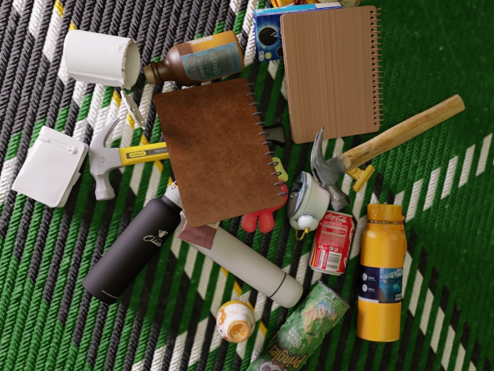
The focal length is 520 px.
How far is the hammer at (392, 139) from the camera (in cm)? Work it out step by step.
Edges: (330, 203), (460, 97)
Actual span parallel to the image plane ≈ 29.1 cm
Span in pixels = √((460 − 330)² + (203 − 97)²) = 168 px
Depth = focal length × actual span / span in pixels = 520 × 29.1 / 168 = 90.1 cm
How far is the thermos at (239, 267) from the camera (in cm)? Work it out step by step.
Edges: (190, 243), (301, 294)
Actual span parallel to the image plane ≈ 20.6 cm
Span in pixels = √((301 − 190)² + (294 − 243)²) = 122 px
Depth = focal length × actual span / span in pixels = 520 × 20.6 / 122 = 87.8 cm
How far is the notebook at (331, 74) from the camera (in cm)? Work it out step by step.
Edges: (329, 9), (329, 139)
Actual span parallel to the image plane ≈ 22.0 cm
Span in pixels = 139 − 9 = 130 px
Depth = focal length × actual span / span in pixels = 520 × 22.0 / 130 = 88.0 cm
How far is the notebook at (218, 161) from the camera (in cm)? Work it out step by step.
Edges: (201, 85), (237, 216)
Actual span parallel to the image plane ≈ 21.9 cm
Span in pixels = √((237 − 201)² + (216 − 85)²) = 136 px
Depth = focal length × actual span / span in pixels = 520 × 21.9 / 136 = 83.7 cm
